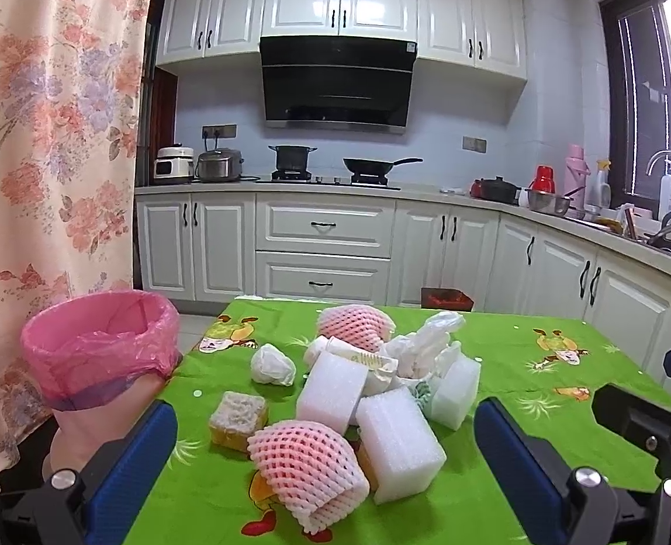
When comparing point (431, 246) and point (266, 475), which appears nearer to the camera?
point (266, 475)

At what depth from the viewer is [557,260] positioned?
122.8 cm

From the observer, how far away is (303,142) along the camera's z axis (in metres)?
2.309

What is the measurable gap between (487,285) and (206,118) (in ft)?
7.107

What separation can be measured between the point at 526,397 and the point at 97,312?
0.687 metres

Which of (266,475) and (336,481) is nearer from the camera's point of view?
(336,481)

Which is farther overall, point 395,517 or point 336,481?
point 395,517

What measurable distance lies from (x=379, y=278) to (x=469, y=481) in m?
1.690

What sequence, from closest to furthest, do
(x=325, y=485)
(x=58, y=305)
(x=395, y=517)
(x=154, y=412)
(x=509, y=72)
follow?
(x=154, y=412)
(x=325, y=485)
(x=395, y=517)
(x=58, y=305)
(x=509, y=72)

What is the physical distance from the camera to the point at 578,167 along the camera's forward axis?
1494mm

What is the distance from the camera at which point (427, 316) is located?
689 mm

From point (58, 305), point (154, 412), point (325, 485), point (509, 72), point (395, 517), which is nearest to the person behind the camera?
point (154, 412)

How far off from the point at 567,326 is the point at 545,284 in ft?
2.388

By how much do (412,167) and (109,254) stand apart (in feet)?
6.649

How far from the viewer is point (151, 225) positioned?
194.3 cm

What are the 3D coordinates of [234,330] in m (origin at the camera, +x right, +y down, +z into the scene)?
(-0.171, 0.097, 0.591)

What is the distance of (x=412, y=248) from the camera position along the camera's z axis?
191.8 centimetres

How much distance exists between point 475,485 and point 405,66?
215.5 centimetres

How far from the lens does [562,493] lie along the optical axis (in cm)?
6.0

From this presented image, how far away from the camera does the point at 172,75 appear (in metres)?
2.158

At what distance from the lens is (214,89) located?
2241 mm

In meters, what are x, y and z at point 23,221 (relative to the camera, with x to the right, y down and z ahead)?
(-0.499, -0.096, 0.415)

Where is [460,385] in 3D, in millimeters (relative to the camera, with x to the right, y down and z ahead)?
(127, 111, 334)
